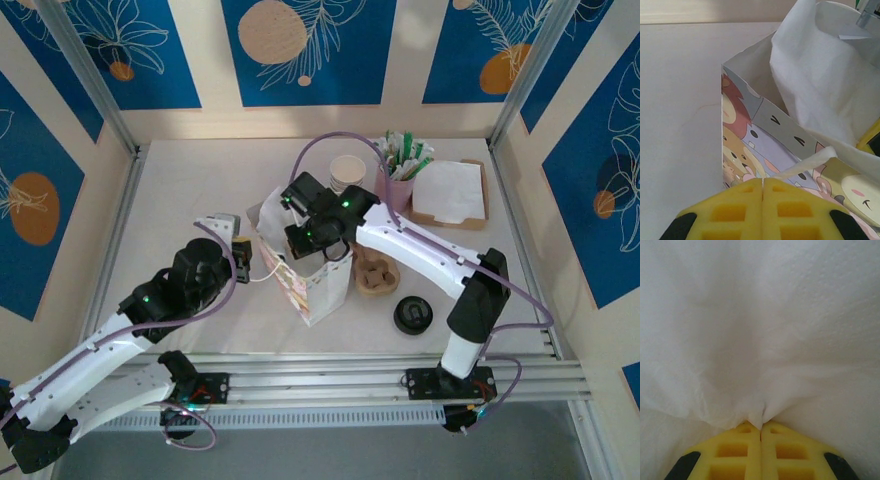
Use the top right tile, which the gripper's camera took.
does the tool need to go right to center on the cartoon bag at (x=743, y=137)
Answer: No
How far ahead of the fingertips is the cartoon bag at (x=743, y=137), measured along the gripper's pointing direction? Measure in cm. Digits only.
Answer: 6.2
